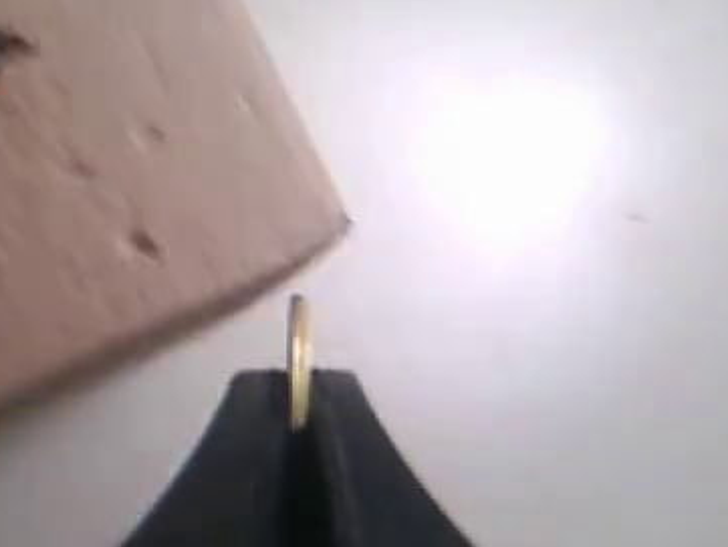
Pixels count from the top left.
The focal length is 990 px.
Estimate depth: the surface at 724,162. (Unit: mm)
608 mm.
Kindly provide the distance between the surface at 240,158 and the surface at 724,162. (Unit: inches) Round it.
17 in.
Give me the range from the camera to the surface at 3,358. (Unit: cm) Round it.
19 cm.
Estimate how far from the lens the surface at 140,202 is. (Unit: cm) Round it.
22 cm.
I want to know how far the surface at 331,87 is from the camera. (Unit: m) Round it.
0.42 m.
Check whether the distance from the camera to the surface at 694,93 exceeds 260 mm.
Yes.
